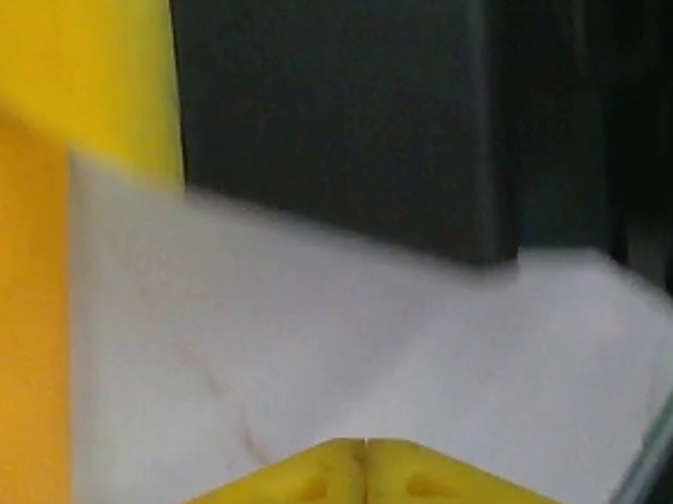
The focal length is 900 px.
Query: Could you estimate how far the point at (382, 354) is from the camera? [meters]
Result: The depth is 0.190 meters.
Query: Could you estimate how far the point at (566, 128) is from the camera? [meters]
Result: The depth is 0.094 meters.
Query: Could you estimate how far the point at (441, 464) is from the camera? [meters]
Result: The depth is 0.086 meters.
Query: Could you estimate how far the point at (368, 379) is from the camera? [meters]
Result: The depth is 0.187 meters.
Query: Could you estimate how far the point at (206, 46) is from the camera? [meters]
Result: The depth is 0.087 meters.
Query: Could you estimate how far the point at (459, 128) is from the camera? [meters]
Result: The depth is 0.084 meters.
